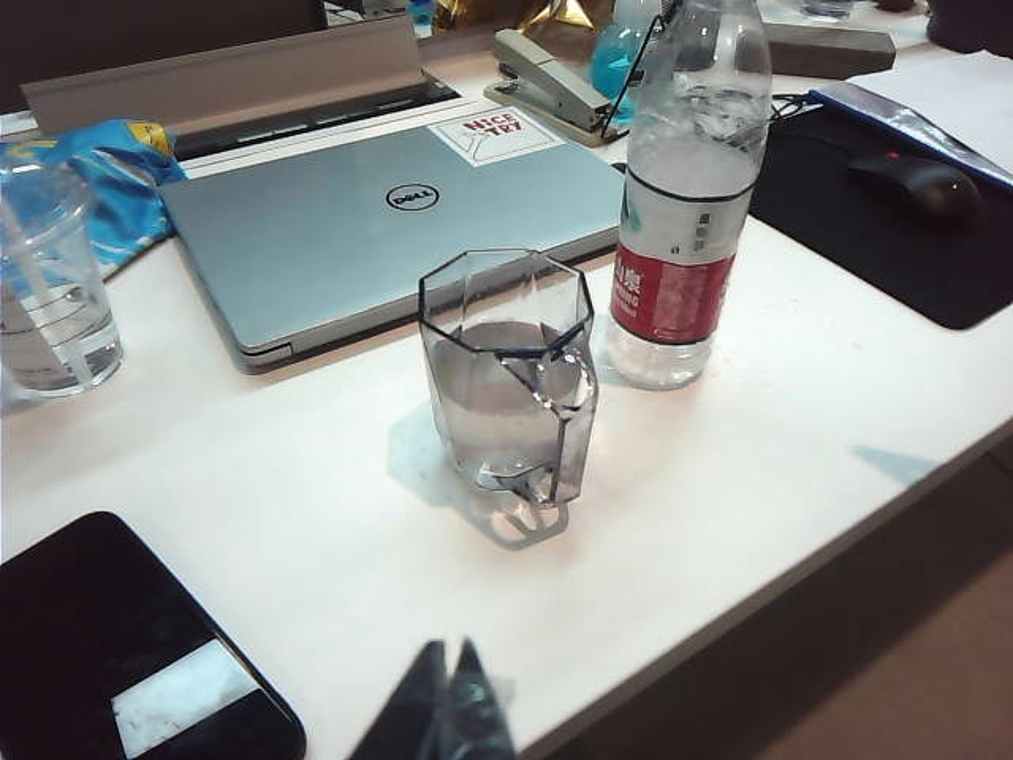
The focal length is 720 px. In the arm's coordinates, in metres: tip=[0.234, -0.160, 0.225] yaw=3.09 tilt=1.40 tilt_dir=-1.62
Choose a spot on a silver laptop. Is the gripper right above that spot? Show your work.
Silver laptop: pixel (311, 246)
Going straight down, the gripper lands: below the picture
Error right in the picture: about -0.141 m
Error up in the picture: about 0.391 m
Picture right, in the arm's axes = (cos(yaw), sin(yaw)) = (cos(3.09), sin(3.09)) = (-0.999, 0.052)
Picture up, in the arm's axes = (-sin(yaw), cos(yaw)) = (-0.052, -0.999)
Move = error right * picture right + error up * picture up = -0.141 * (-0.999, 0.052) + 0.391 * (-0.052, -0.999) = (0.121, -0.398) m
New position = tip + move = (0.234, -0.160) + (0.121, -0.398) = (0.355, -0.558) m
Length of the move = sqrt(0.121^2 + (-0.398)^2) = 0.416 m
Lined up (within 0.02 m)? 0.416 >= 0.02, so no
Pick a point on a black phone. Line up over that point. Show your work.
Black phone: pixel (117, 668)
Going straight down, the gripper lands: below the picture
Error right in the picture: about -0.155 m
Error up in the picture: about 0.101 m
Picture right, in the arm's axes = (cos(yaw), sin(yaw)) = (cos(3.09), sin(3.09)) = (-0.999, 0.052)
Picture up, in the arm's axes = (-sin(yaw), cos(yaw)) = (-0.052, -0.999)
Move = error right * picture right + error up * picture up = -0.155 * (-0.999, 0.052) + 0.101 * (-0.052, -0.999) = (0.150, -0.109) m
New position = tip + move = (0.234, -0.160) + (0.150, -0.109) = (0.384, -0.269) m
Length of the move = sqrt(0.150^2 + (-0.109)^2) = 0.185 m
Lined up to begin with (within 0.02 m)? 0.185 >= 0.02, so no
